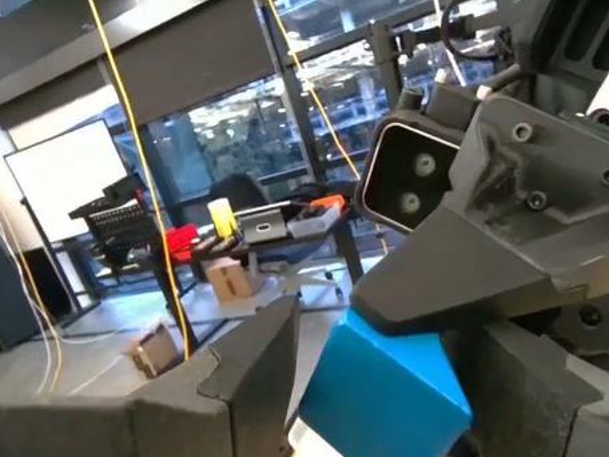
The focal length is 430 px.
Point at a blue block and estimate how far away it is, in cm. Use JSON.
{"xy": [386, 408], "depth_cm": 8.7}
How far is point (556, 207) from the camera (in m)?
0.13
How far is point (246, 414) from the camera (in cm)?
6.5
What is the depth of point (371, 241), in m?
3.43
